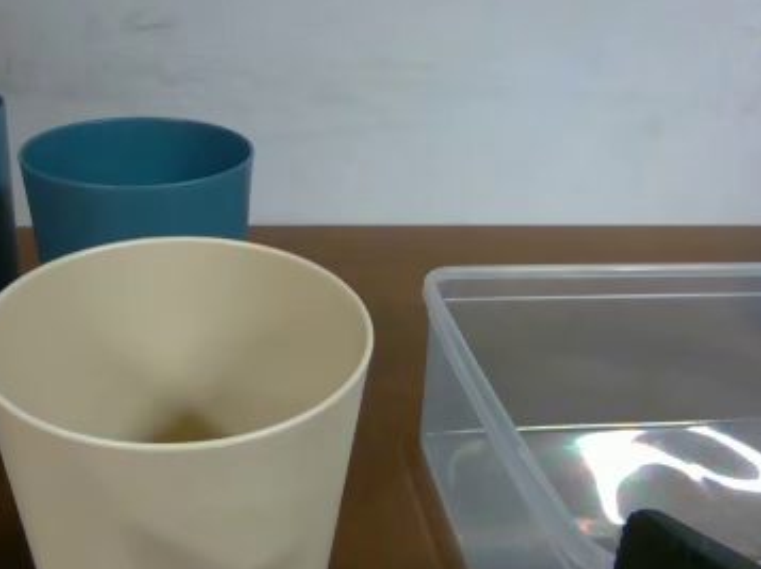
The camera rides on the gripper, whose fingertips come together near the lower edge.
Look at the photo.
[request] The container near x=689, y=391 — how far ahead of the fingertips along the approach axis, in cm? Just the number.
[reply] 25.6
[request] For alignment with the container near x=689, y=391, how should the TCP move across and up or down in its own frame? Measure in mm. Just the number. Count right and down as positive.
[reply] +223, +141
